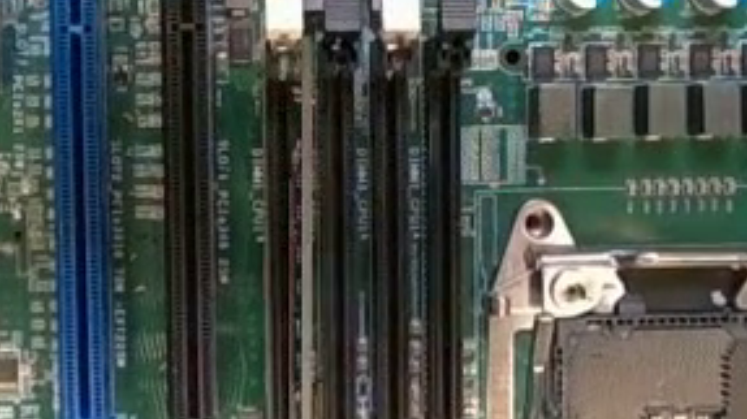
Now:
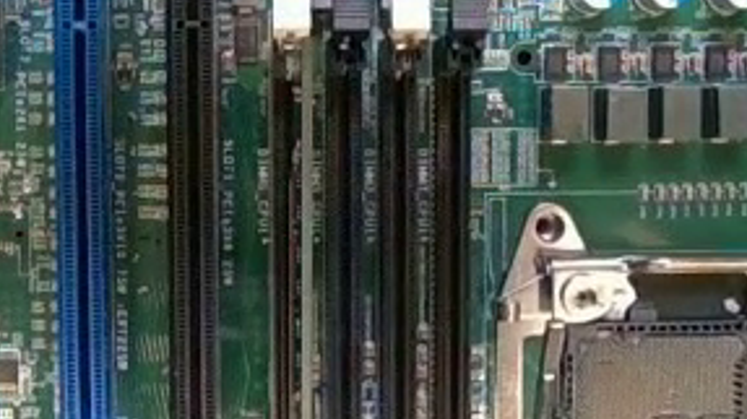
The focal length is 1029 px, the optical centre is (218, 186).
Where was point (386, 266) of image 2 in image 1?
[379, 263]
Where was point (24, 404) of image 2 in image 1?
[24, 402]
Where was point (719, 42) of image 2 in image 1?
[703, 41]
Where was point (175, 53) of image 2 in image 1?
[170, 55]
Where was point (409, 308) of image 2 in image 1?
[402, 304]
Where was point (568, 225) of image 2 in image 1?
[557, 220]
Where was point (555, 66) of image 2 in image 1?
[543, 65]
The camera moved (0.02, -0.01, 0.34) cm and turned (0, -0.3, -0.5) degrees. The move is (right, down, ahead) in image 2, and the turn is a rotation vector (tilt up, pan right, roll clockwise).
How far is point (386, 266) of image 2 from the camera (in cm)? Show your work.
Same point in image 1: (379, 263)
Lens distortion: small
Corrected for the turn = (379, 263) rotated by (0, 0.3, 0.5) degrees = (384, 264)
Disparity in x = 384 - 386 = -2 px, too small to triangulate
Depth ~ 19.2 cm
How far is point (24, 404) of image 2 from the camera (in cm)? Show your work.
Same point in image 1: (24, 402)
Lens distortion: small
Corrected for the turn = (24, 402) rotated by (0, 0.3, 0.5) degrees = (28, 400)
Disparity in x = 28 - 24 = 4 px, too small to triangulate
Depth ~ 19.7 cm
